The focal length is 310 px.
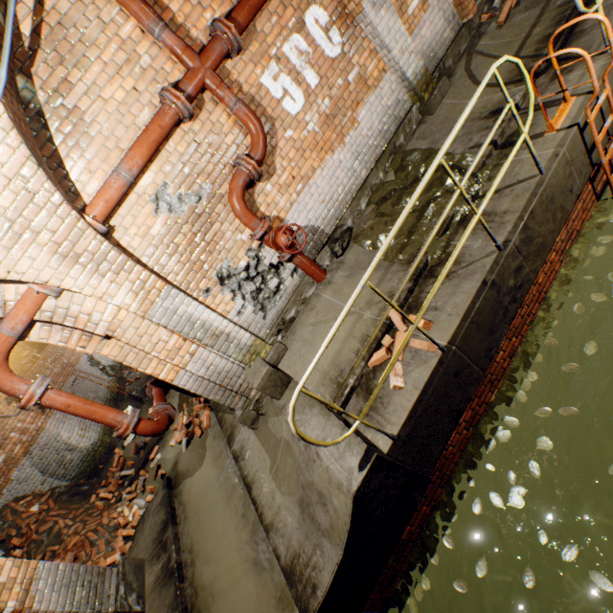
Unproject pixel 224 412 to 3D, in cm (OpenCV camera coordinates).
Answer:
(-158, 205, 593)

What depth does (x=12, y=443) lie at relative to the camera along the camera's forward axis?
7.56 meters

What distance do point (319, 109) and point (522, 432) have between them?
5314 mm

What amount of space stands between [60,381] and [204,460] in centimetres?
747

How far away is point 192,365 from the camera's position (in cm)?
407

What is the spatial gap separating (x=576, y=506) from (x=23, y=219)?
27.3ft

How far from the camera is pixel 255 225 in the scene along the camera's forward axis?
404 centimetres

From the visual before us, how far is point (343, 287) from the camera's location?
450 centimetres

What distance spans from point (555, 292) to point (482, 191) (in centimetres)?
154

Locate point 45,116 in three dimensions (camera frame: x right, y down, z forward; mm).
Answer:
(-2598, -1892, 3051)

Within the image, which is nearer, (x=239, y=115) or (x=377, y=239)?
(x=239, y=115)

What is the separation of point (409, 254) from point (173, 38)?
11.9 feet

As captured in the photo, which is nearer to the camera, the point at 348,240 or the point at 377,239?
the point at 377,239

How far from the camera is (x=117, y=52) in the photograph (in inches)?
127

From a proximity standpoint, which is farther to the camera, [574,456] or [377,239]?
[574,456]

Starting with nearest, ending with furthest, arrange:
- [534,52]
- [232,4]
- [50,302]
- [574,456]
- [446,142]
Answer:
[446,142], [50,302], [232,4], [534,52], [574,456]

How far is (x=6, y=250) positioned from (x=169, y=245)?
4.77ft

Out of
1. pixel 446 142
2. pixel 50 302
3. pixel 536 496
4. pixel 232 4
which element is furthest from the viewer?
pixel 536 496

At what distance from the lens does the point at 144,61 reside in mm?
3336

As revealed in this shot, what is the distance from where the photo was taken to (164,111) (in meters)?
3.35

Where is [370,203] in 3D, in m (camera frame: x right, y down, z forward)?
(1.00, -1.62, 4.83)

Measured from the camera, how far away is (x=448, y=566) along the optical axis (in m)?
3.93

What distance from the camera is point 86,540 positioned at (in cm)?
658
